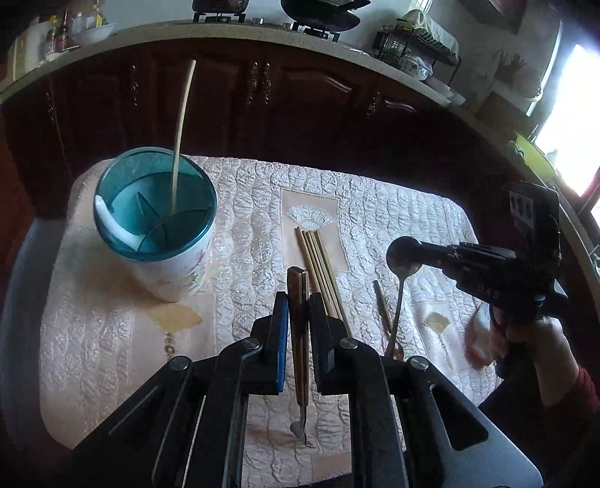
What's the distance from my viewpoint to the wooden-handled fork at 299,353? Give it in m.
0.117 m
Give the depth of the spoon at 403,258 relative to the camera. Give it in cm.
21.9 cm
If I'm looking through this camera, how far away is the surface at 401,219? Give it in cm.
42.7 cm
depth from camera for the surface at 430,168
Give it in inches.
35.6 in
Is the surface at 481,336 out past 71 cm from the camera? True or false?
false
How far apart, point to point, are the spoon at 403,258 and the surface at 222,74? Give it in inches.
28.6 in
